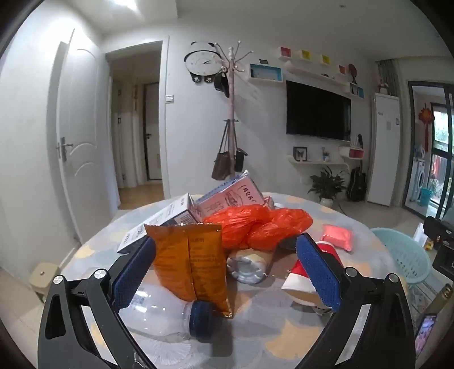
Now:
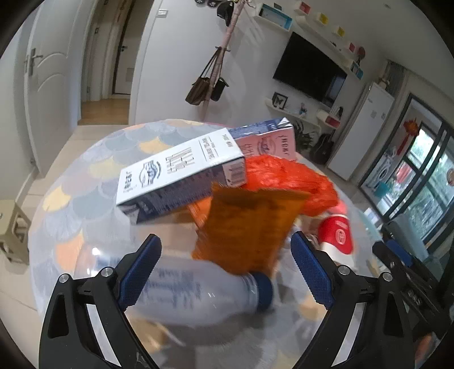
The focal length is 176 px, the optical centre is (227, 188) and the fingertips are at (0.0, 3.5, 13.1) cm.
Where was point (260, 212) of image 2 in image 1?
[184, 244]
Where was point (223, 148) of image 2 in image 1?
[177, 207]
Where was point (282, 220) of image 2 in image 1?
[203, 249]
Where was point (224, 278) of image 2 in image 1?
[169, 299]
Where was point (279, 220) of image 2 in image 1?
[201, 250]
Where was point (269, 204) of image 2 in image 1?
[189, 237]
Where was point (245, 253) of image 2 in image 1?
[185, 280]
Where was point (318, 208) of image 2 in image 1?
[267, 238]
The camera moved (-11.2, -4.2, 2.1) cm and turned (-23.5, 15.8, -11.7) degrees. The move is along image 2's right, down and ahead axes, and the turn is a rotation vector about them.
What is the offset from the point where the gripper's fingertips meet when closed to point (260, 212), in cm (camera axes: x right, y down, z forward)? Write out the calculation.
Same point in image 1: (184, 244)
Lens distortion: small
Without the rotation = (184, 244) rotated by (23.5, -15.8, 11.7) degrees = (126, 156)
Disparity in x = 126 − 260 = -134 px
Pixels from centre = 126 − 227 = -101 px
Depth = (focal length × move right − pixels from centre × move ahead) / disparity = (176 × (-11.2) − (-101) × 2.1) / (-134) = (-1971.2 − (-212.1)) / (-134) = -1759.1 / (-134) = 13.1 cm
Right of the camera = (x − centre x) × depth / focal length = (260 − 227) × 13.1 / 176 = 2.5 cm
Down from the camera = (y − centre y) × depth / focal length = (212 − 188) × 13.1 / 176 = 1.8 cm
Offset = (right, down, depth) − fingertips = (2.5, 1.8, 13.1) − (0.0, 3.5, 13.1) = (2.5, -1.7, 0.0) cm
Between the fingers? maybe
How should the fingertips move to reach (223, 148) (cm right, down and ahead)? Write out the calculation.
Same point in image 1: (177, 207)
Lens distortion: small
Without the rotation = (177, 207) rotated by (23.5, -15.8, 11.7) degrees = (118, 112)
Disparity in x = 118 − 223 = -105 px
Pixels from centre = 118 − 227 = -109 px
Depth = (focal length × move right − pixels from centre × move ahead) / disparity = (176 × (-11.2) − (-109) × 2.1) / (-105) = (-1971.2 − (-228.9)) / (-105) = -1742.3 / (-105) = 16.6 cm
Right of the camera = (x − centre x) × depth / focal length = (223 − 227) × 16.6 / 176 = -0.4 cm
Down from the camera = (y − centre y) × depth / focal length = (148 − 188) × 16.6 / 176 = -3.8 cm
Offset = (right, down, depth) − fingertips = (-0.4, -3.8, 16.6) − (0.0, 3.5, 13.1) = (-0.4, -7.3, 3.5) cm
Between the fingers? no
